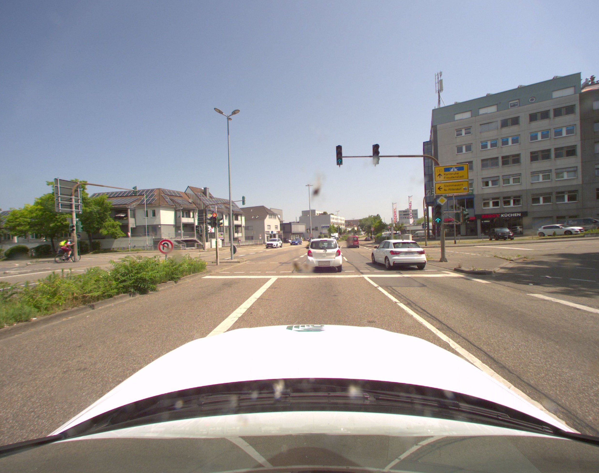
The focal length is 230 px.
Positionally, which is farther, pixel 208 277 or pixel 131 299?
pixel 208 277

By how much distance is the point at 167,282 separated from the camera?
8.92 metres

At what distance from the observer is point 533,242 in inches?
1002

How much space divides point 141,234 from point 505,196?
60447 millimetres

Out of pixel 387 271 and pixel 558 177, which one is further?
pixel 558 177

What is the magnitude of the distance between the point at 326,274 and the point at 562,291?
6.98 metres

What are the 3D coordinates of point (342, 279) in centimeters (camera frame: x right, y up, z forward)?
(158, -157, 851)

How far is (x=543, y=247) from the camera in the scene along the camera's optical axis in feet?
63.6

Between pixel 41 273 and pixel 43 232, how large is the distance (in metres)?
35.7

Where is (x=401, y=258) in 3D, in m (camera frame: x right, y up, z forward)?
(4.39, -0.94, 10.02)

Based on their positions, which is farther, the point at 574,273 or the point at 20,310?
the point at 574,273

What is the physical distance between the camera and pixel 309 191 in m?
38.9

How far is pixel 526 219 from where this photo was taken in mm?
35581

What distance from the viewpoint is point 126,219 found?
134ft

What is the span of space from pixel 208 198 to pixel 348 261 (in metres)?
44.8

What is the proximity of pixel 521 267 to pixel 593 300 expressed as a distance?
638 centimetres

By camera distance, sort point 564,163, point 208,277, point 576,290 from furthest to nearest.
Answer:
point 564,163 → point 208,277 → point 576,290

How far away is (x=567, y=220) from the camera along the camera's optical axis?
1178 inches

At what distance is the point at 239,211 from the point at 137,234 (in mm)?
23522

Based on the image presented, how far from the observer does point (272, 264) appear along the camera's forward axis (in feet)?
45.3

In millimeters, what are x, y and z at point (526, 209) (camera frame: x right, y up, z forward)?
(35026, 4043, 35585)

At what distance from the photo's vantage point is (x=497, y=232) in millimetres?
29856

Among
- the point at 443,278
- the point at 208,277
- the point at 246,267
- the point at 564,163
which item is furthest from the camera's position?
the point at 564,163
